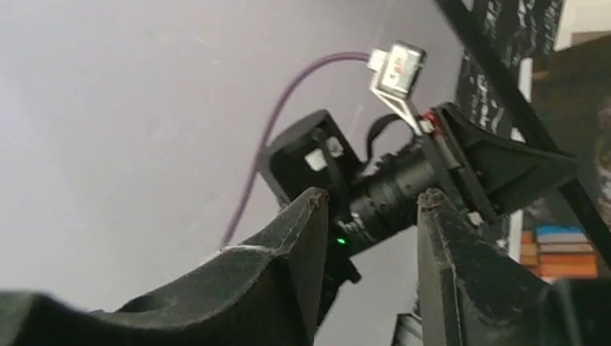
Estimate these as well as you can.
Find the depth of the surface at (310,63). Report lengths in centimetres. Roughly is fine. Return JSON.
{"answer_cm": 76}

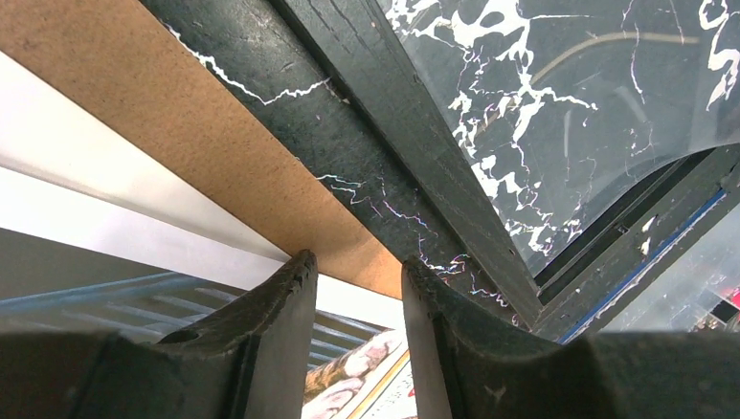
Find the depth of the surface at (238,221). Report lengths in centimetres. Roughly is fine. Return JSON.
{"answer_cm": 13}

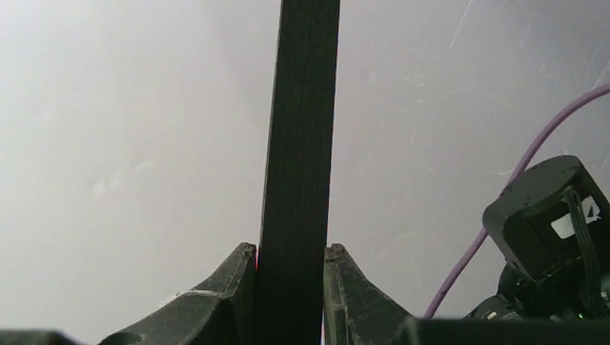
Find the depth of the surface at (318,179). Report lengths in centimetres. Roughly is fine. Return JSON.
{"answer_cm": 14}

